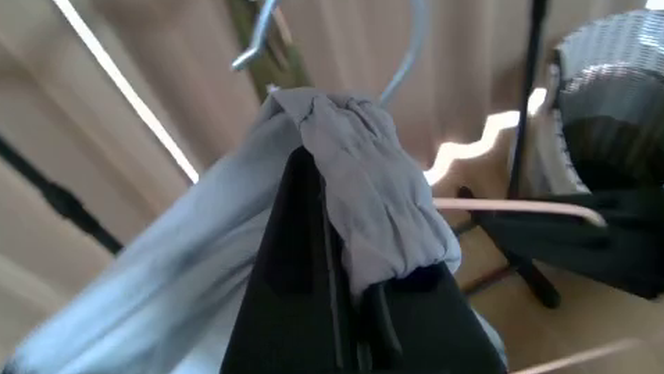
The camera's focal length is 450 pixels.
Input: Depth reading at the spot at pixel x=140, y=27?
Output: The z-distance from the camera to the spot at pixel x=140, y=27 is 0.68 m.
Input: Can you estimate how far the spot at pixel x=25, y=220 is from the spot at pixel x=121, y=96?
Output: The direct distance between the spot at pixel x=121, y=96 and the spot at pixel x=25, y=220 works out to 0.30 m.
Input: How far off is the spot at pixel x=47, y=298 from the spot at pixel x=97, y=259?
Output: The spot at pixel x=97, y=259 and the spot at pixel x=47, y=298 sit about 0.14 m from each other.
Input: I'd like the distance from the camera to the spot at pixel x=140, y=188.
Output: The z-distance from the camera to the spot at pixel x=140, y=188 is 0.91 m.
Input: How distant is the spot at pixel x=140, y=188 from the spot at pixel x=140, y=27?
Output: Measured in 3D, the distance from the spot at pixel x=140, y=27 to the spot at pixel x=140, y=188 is 0.36 m.
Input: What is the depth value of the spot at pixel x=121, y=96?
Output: The distance between the lens and the spot at pixel x=121, y=96 is 0.75 m.
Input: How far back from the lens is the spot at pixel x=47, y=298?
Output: From the lens, the spot at pixel x=47, y=298 is about 0.95 m away.
